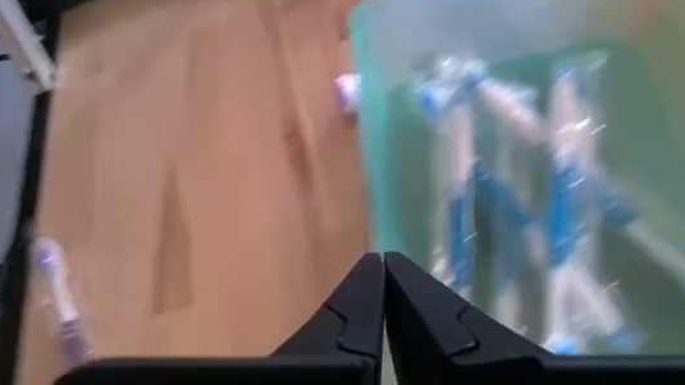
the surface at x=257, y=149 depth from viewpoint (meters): 0.30
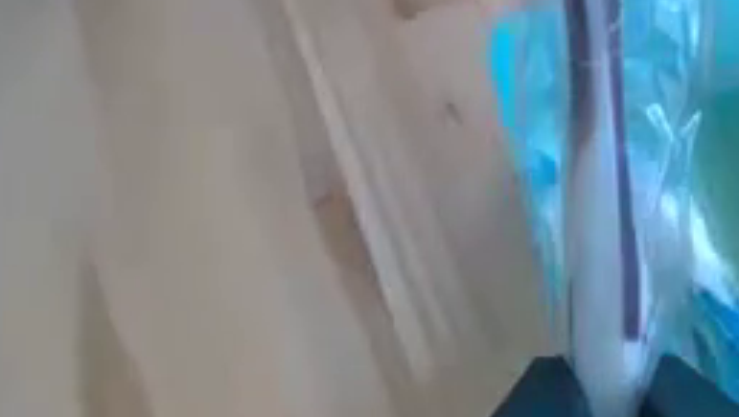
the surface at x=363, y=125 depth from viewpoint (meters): 0.39
